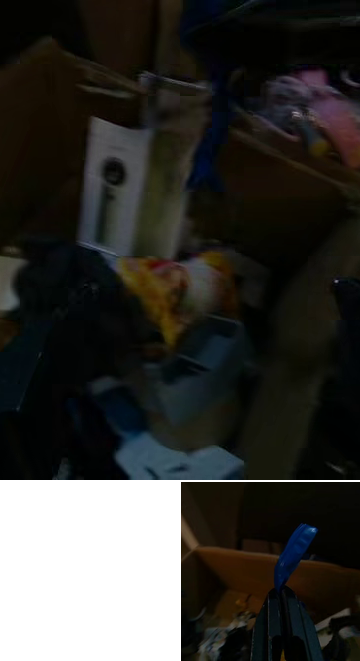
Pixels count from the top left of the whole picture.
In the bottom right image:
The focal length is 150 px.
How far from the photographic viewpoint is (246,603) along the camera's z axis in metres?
0.457

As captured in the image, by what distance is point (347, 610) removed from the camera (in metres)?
0.269

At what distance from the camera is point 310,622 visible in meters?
0.074

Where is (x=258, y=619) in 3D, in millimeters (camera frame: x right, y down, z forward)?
(-6, 25, 79)

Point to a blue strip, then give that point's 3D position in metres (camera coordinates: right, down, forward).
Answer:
(294,554), at (0.016, -0.011, 0.098)

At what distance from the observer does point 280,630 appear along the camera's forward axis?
0.070 meters

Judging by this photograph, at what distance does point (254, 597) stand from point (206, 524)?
0.613 meters

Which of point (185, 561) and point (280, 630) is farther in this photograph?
point (185, 561)

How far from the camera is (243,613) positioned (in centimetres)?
43.9

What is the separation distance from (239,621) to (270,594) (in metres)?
0.359

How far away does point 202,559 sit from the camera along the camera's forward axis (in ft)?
1.388

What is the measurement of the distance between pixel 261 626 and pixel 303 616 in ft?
0.070

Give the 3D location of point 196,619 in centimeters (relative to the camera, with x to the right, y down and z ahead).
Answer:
(-21.9, 14.0, 44.3)

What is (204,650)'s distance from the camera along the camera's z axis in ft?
1.187

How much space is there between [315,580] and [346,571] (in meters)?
0.062

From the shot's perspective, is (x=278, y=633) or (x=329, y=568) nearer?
(x=278, y=633)

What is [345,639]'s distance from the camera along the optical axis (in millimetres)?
243
